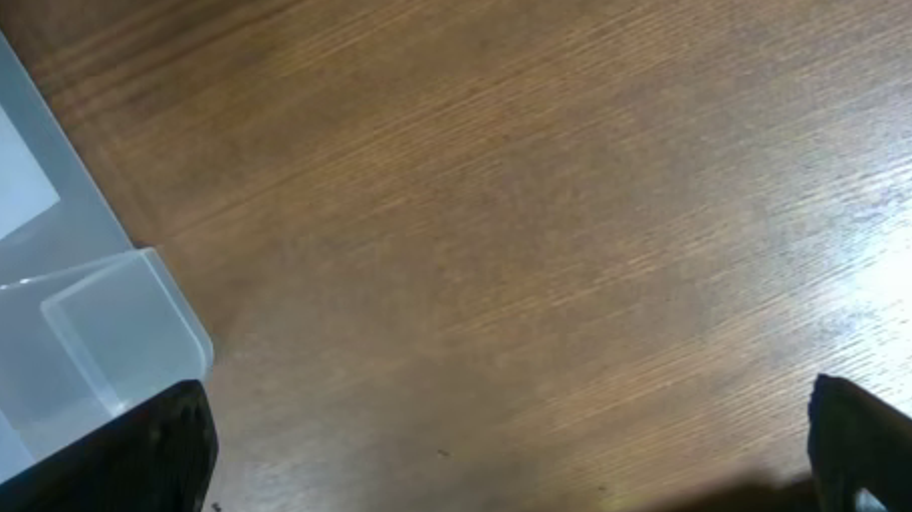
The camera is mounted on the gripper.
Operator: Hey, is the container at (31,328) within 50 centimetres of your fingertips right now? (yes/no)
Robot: Yes
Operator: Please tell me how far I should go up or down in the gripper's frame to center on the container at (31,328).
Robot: Down 14.4 centimetres
